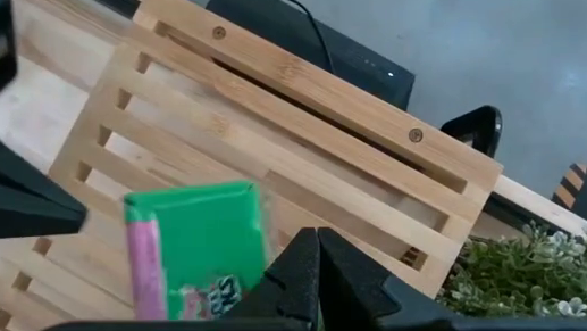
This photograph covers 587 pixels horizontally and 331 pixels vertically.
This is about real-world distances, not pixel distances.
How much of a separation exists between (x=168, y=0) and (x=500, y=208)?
13.91 inches

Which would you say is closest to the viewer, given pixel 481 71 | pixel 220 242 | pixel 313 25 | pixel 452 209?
pixel 220 242

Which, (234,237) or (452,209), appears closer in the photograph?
(234,237)

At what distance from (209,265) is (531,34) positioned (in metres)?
1.50

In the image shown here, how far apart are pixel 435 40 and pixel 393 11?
17.3cm

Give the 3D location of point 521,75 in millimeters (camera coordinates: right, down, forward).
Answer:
(765, -300, 1254)

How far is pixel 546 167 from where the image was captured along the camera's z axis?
1228mm

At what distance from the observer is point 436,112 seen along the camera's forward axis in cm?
125.1

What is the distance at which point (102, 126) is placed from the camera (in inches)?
9.36

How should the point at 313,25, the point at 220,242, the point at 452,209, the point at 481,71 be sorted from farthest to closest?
the point at 481,71
the point at 313,25
the point at 452,209
the point at 220,242

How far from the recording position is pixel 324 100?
0.23 meters

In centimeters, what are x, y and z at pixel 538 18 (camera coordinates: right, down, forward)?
(82.7, -49.4, 126.7)

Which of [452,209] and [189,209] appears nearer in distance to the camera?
[189,209]

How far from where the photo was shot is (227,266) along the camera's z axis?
0.10m

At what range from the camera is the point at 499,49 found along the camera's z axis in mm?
1263

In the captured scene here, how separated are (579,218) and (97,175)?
1.449 ft

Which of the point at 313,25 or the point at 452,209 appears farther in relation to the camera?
the point at 313,25

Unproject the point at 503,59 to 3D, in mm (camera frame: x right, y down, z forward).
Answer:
(706, -355, 1259)

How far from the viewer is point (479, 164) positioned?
22.9 centimetres

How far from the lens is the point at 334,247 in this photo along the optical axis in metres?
0.09

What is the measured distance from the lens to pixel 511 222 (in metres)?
0.37

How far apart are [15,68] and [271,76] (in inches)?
5.91

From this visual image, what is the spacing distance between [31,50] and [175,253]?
1.448ft
